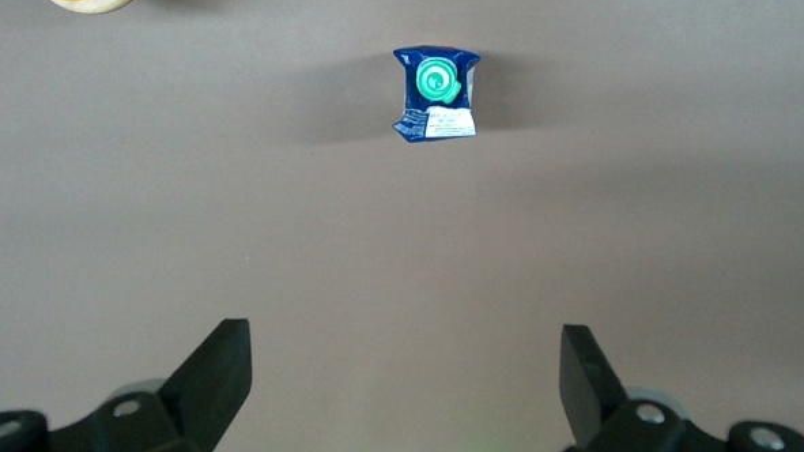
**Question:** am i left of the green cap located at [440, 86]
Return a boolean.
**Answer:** True

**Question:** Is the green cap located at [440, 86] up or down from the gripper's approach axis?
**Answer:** Up.

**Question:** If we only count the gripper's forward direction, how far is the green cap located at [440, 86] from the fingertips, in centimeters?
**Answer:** About 24.9cm.

